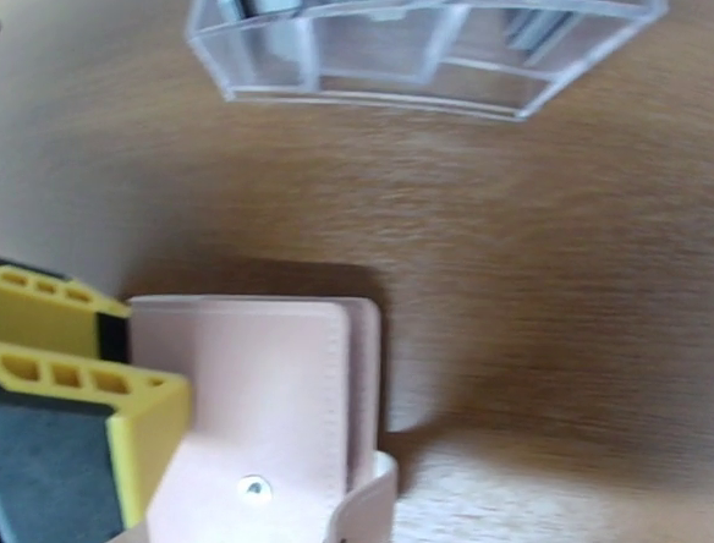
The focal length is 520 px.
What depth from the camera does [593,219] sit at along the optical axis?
12.4 cm

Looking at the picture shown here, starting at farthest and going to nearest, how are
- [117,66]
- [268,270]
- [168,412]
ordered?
[117,66], [268,270], [168,412]

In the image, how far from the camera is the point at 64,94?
0.607 feet

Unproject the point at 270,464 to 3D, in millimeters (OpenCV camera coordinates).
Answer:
(-24, 53, 133)

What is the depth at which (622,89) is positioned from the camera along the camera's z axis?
0.396 ft

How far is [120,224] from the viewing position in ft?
0.564

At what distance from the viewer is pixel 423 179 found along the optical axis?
0.139 meters

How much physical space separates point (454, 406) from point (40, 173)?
0.622 ft

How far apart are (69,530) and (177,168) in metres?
0.117

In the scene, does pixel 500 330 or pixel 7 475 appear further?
pixel 500 330

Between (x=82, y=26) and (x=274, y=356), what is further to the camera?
(x=82, y=26)

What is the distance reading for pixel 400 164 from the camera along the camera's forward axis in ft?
0.461

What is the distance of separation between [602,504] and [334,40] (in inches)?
5.61

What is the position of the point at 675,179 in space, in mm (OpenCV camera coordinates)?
(86, -27, 117)

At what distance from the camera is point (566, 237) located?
12.7 cm

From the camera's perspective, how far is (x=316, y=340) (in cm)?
13.1

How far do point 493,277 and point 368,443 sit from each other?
2.18 inches

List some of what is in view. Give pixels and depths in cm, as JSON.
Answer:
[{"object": "pink card holder", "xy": [248, 418], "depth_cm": 13.5}]
